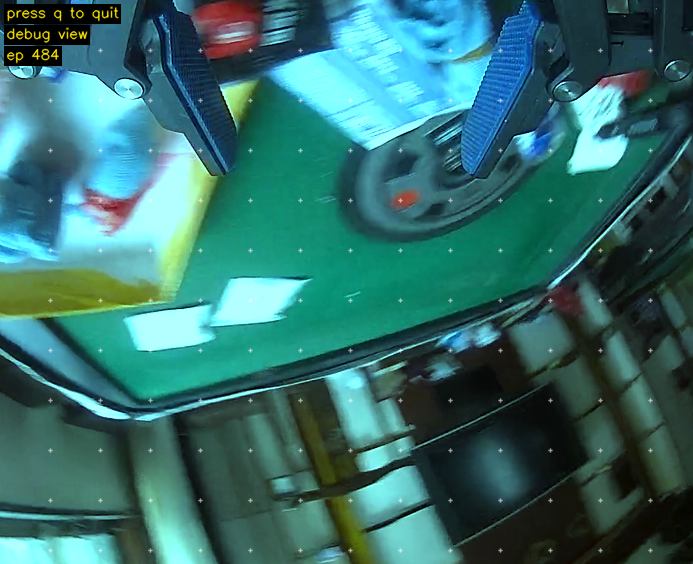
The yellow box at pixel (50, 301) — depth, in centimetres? 22.5 cm.
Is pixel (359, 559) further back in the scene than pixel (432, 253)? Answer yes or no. Yes.
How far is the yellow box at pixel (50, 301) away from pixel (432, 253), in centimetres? 40.1 cm.
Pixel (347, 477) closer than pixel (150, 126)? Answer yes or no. No.
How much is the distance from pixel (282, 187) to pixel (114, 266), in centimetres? 13.8 cm.
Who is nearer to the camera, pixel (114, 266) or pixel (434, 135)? Pixel (114, 266).
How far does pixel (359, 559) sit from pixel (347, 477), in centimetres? 121.1 cm.
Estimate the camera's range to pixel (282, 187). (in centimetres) 29.1 cm.
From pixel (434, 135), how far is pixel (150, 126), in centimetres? 20.9 cm.
